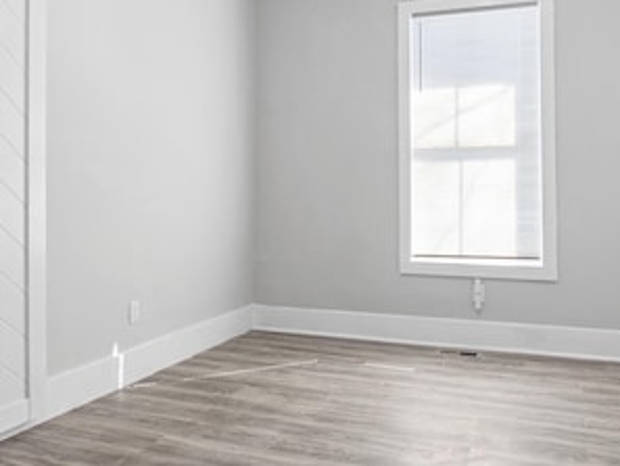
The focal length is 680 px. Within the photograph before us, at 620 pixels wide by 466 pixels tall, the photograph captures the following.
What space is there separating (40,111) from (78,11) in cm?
60

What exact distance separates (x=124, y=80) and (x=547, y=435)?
268cm

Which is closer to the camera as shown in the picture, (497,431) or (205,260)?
(497,431)

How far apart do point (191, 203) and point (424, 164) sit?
1.62 meters

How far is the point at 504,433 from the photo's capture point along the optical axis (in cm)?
295

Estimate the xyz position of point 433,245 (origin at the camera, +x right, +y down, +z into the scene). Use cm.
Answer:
(85, 8, 468)

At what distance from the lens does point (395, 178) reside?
4.68 meters

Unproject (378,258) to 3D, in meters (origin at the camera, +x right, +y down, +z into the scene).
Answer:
(0.48, 0.16, 4.75)

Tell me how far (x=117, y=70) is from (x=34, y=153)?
0.79m

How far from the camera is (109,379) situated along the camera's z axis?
3.55 meters

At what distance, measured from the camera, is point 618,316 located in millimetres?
4163

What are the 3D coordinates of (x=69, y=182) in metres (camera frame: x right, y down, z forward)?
(-1.14, -0.24, 3.24)

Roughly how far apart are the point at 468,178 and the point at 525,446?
7.05ft

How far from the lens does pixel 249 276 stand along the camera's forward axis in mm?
5044

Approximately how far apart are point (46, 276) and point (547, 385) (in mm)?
2572

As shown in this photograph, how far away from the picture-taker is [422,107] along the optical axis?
183 inches

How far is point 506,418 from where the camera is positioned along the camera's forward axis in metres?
3.14

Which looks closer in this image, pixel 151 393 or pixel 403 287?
pixel 151 393

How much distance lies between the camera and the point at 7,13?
2805mm

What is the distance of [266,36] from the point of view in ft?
16.3

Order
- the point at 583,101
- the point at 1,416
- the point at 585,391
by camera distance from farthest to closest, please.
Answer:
the point at 583,101 > the point at 585,391 > the point at 1,416

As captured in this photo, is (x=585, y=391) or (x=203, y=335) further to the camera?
(x=203, y=335)

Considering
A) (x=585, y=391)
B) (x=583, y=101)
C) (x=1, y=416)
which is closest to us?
(x=1, y=416)
